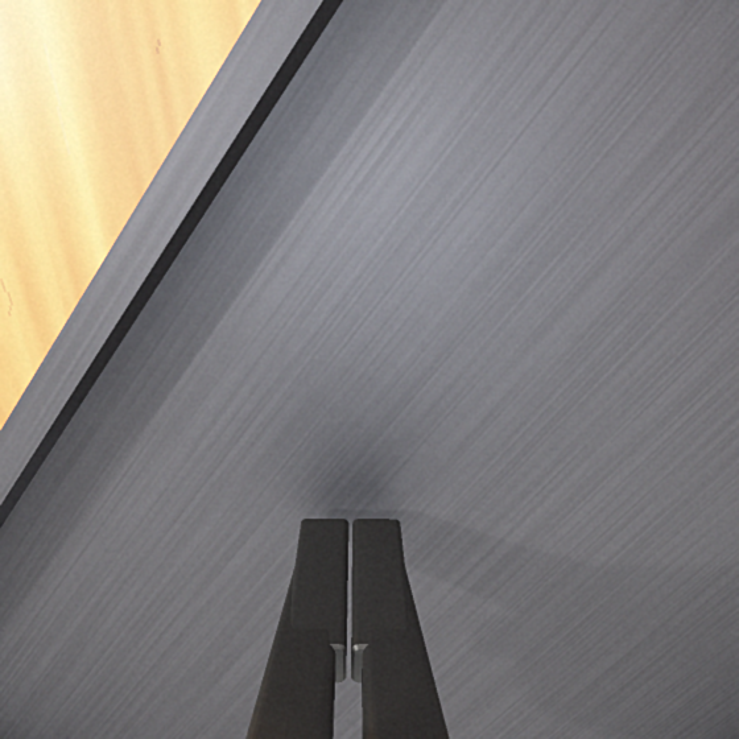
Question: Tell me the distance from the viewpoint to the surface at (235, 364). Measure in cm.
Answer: I'd say 11.3 cm.

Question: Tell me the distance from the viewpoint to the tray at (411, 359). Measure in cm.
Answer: I'd say 11.2 cm.

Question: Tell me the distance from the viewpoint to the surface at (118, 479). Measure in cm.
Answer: I'd say 12.2 cm.

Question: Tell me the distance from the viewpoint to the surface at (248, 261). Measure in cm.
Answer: I'd say 10.6 cm.

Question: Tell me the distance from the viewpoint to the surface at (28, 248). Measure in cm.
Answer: I'd say 10.8 cm.

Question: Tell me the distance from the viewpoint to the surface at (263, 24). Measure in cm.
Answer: I'd say 7.9 cm.

